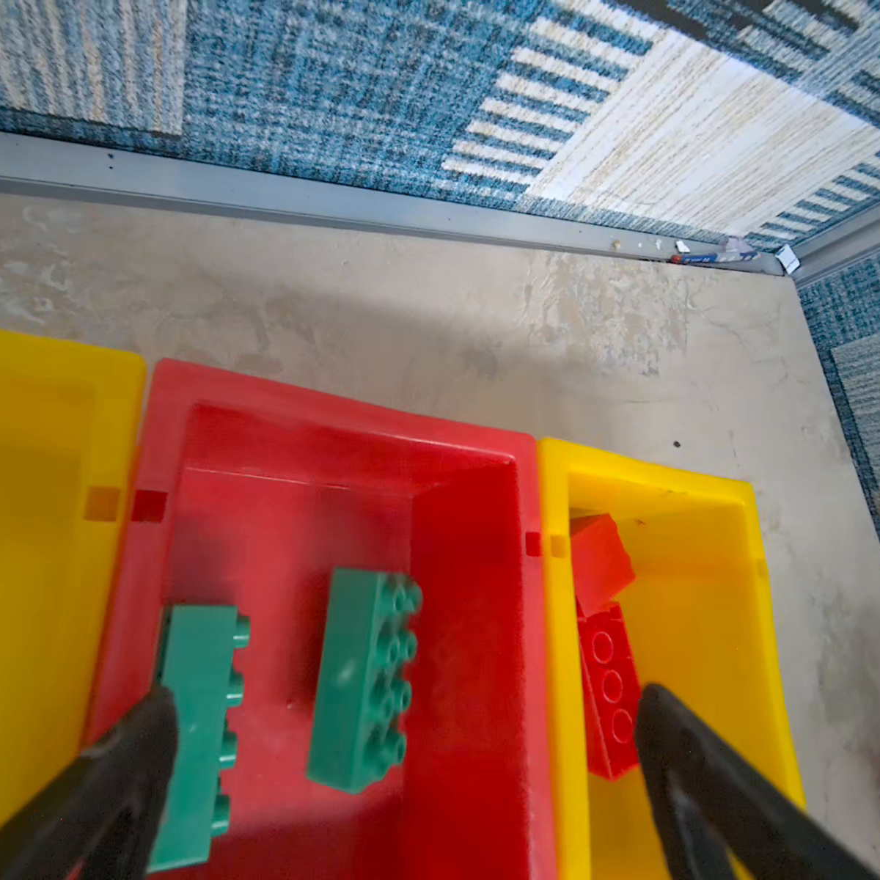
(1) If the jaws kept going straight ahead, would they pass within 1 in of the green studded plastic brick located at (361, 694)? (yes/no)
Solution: No.
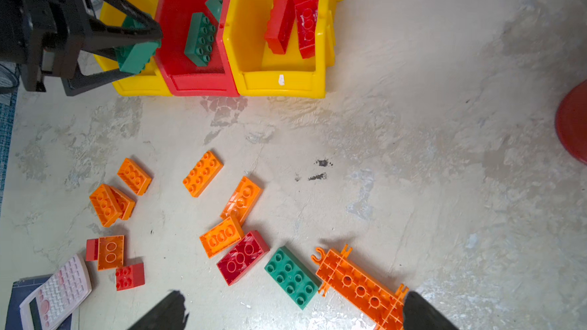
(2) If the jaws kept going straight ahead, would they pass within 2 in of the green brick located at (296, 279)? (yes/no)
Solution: No.
